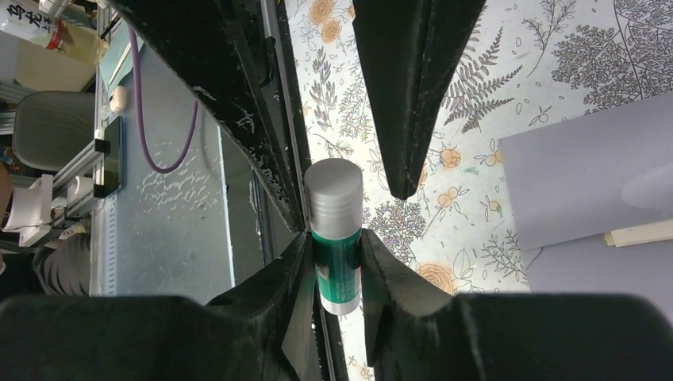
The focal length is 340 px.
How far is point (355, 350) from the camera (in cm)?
34.0
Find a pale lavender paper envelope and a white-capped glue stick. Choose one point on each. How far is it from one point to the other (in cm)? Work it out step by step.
Pale lavender paper envelope: at (590, 164), depth ≈ 25.1 cm
White-capped glue stick: at (332, 178), depth ≈ 11.5 cm
Gap across the image ≈ 18.8 cm
Depth gap = 25.1 − 11.5 = 13.6 cm
Straight-line distance = √(gap across the image² + depth gap²) = √(18.8² + 13.6²) = 23.2 cm
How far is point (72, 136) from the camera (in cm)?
141.9
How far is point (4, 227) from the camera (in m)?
0.80
